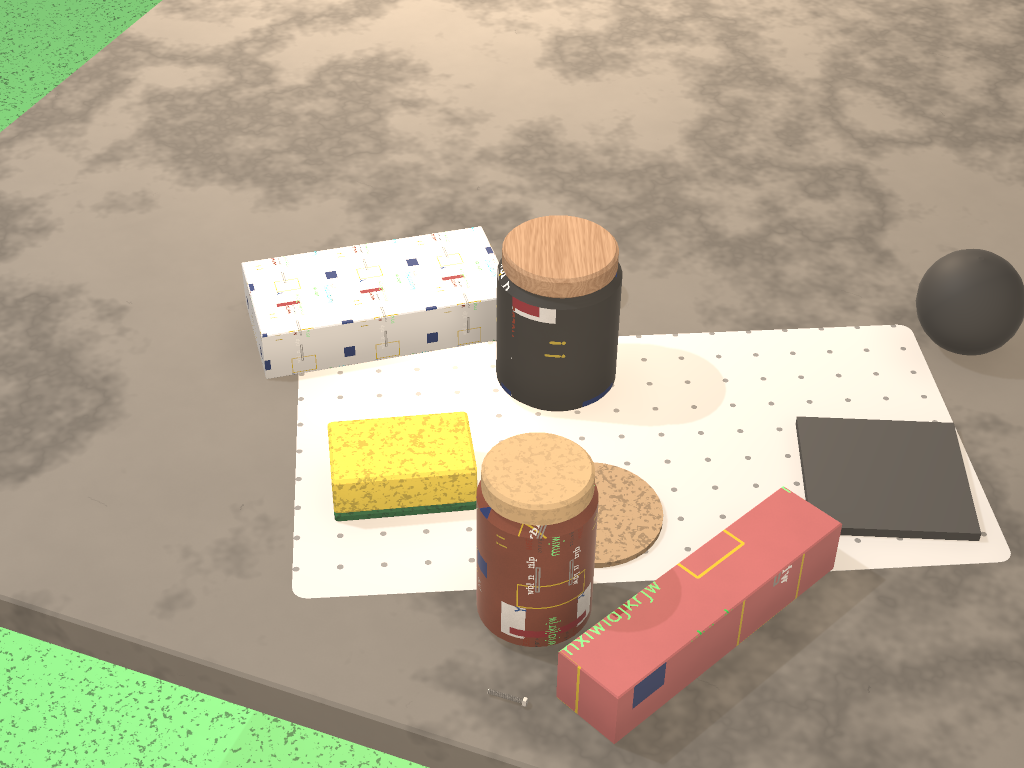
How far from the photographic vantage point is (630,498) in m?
0.984

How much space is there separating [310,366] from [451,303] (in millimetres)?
104

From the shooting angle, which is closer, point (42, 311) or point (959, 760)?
point (959, 760)

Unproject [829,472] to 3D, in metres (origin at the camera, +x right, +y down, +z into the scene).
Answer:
(0.198, 0.055, 1.000)

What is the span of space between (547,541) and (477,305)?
11.25 inches

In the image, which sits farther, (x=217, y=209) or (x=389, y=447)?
(x=217, y=209)

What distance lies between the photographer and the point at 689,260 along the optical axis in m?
1.186

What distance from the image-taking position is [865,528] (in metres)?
0.963

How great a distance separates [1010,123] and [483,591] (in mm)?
713

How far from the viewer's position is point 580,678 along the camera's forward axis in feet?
2.757

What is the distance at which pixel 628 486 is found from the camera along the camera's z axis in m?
0.992

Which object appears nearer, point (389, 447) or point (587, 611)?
point (587, 611)

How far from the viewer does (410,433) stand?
3.225 ft

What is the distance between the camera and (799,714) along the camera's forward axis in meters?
0.863

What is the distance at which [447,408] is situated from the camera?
3.455ft

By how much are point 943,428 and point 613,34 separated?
577 mm

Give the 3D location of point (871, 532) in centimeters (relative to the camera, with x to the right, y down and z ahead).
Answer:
(21.6, 8.9, 96.4)
